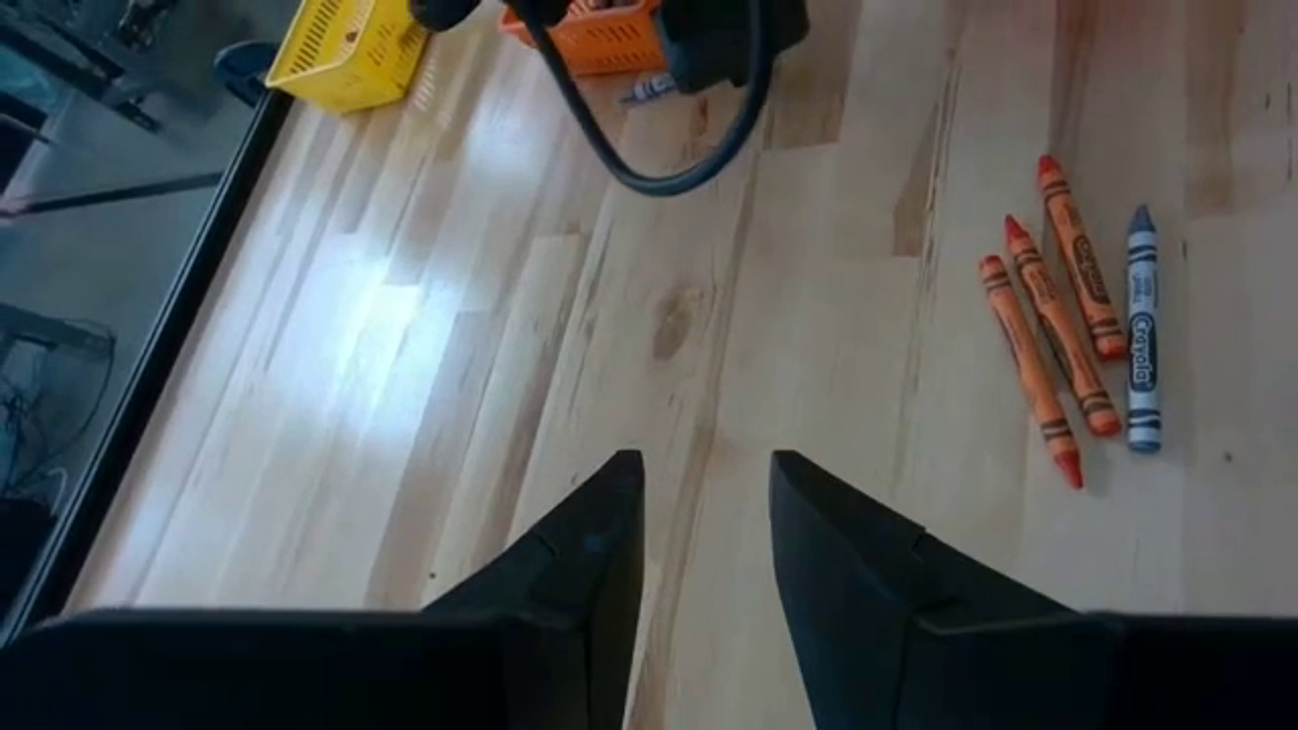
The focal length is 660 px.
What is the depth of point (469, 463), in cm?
35.3
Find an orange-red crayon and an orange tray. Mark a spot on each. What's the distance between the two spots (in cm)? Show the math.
Orange-red crayon: at (1043, 402), depth: about 22.7 cm
Orange tray: at (605, 39), depth: about 37.6 cm
Difference across the image: about 25.9 cm
Depth difference = 37.6 - 22.7 = 14.9 cm
Distance = sqrt(difference across the image^2 + depth difference^2) = sqrt(25.9^2 + 14.9^2) = 29.9 cm
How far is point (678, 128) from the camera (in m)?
0.37
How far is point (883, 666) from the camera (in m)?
0.07
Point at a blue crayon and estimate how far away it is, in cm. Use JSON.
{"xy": [1142, 236], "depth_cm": 23.0}
